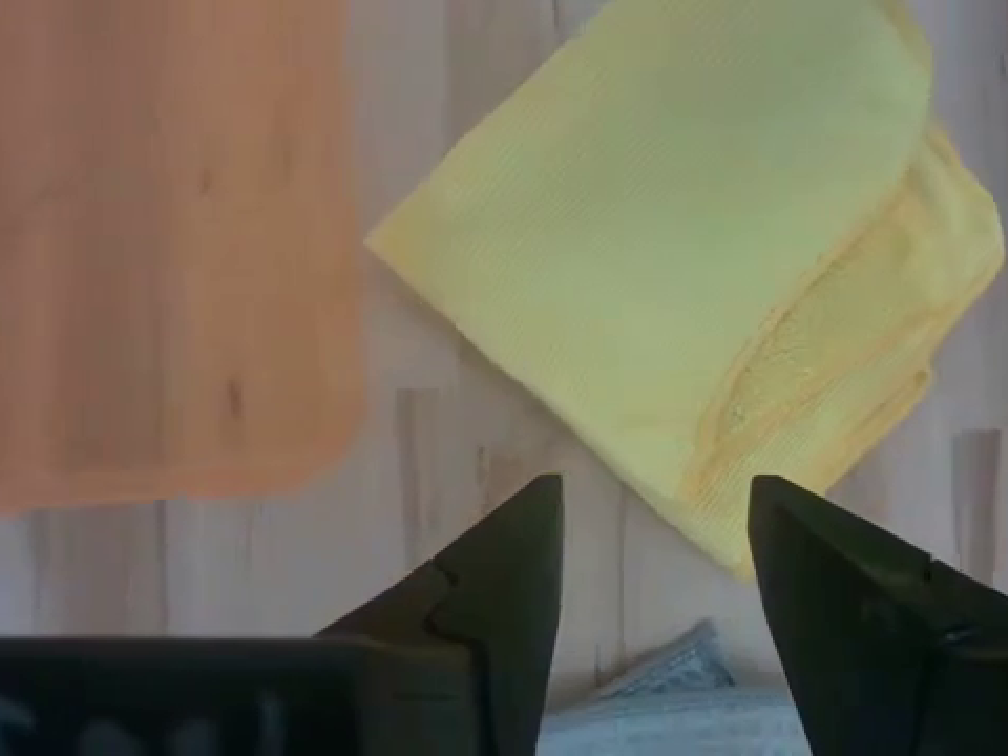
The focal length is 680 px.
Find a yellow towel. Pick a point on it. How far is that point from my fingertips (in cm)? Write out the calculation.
Where the fingertips would meet: at (659, 497), depth ~ 10.9 cm
Yellow towel: at (717, 274), depth ~ 22.8 cm
Forward = object depth - fingertip depth = 22.8 - 10.9 = 11.9 cm
Right of the fingertips ~ 3.1 cm
Down from the fingertips ~ -5.5 cm
Total distance = sqrt(forward**2 + right**2 + down**2) = sqrt(11.9**2 + 3.1**2 + (-5.5)**2) = 13.5 cm
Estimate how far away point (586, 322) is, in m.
0.23
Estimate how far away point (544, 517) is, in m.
0.09
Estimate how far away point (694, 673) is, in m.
0.23
